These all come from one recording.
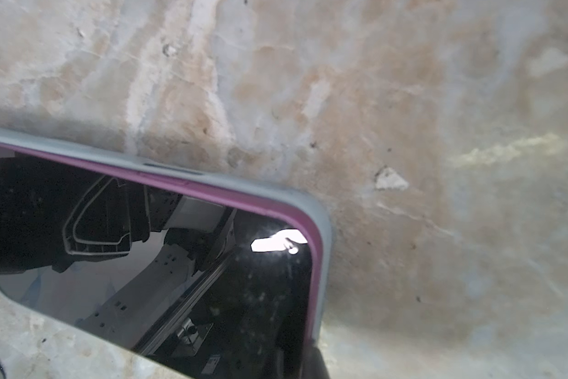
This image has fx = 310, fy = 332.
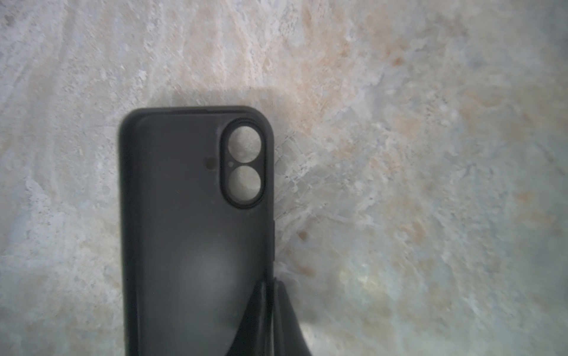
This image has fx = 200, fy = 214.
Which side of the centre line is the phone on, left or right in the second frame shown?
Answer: Left.
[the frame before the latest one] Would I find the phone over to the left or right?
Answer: Left.
